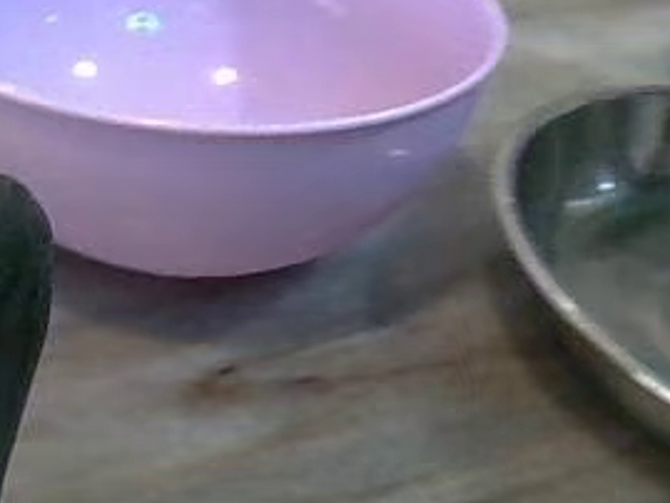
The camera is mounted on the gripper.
Of the two, the point at [581, 140] and the point at [247, 215], the farther is the point at [581, 140].
Seen from the camera, the point at [434, 6] lies at a depth of 27cm.
The point at [325, 175] appears at a camera distance of 20cm.
The z-distance from the camera to the point at [73, 349] is 23cm.
